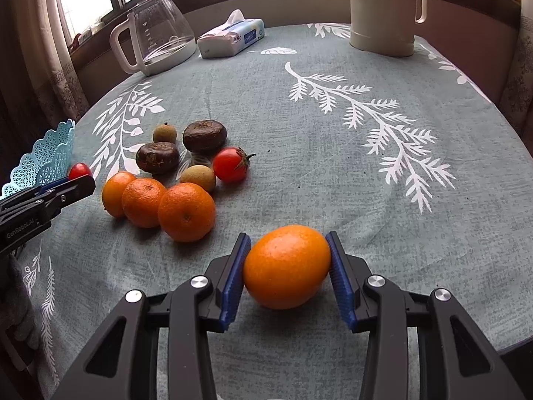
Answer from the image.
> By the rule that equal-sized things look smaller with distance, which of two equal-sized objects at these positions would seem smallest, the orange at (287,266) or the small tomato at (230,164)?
The small tomato
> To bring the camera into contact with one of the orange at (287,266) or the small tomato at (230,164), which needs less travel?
The orange
